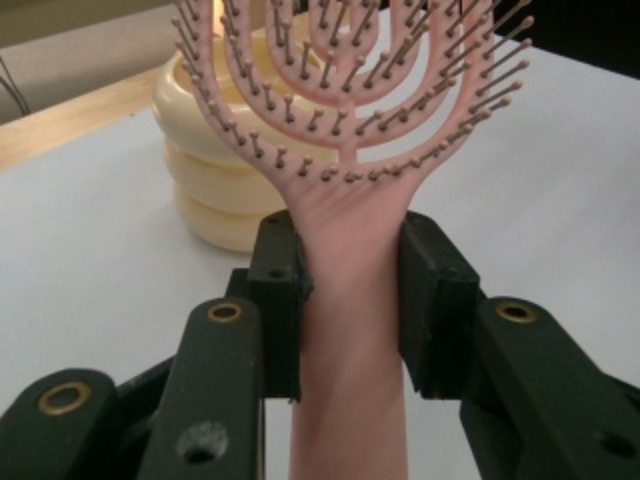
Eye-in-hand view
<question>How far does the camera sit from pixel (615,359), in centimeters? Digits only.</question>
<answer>23.6</answer>
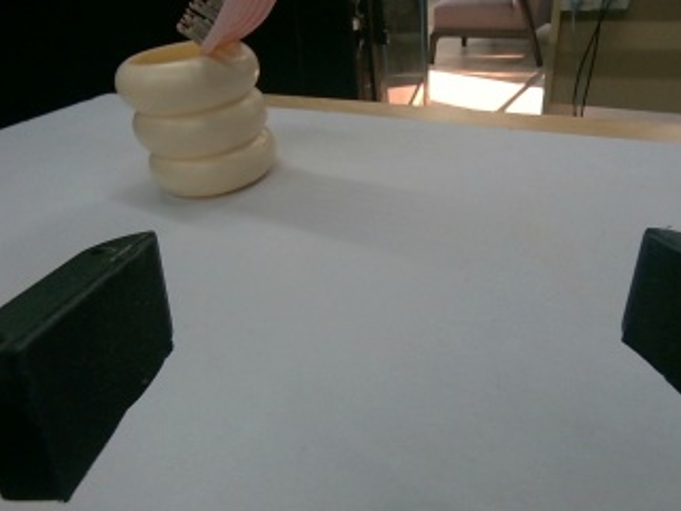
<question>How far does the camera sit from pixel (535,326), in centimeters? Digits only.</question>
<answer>20.5</answer>
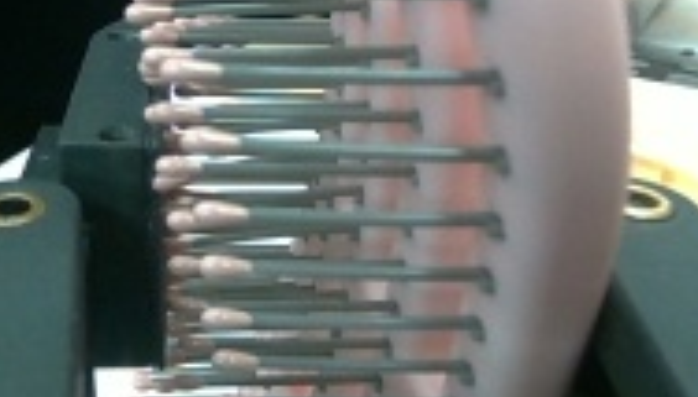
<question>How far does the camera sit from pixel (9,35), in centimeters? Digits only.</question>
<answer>115.6</answer>
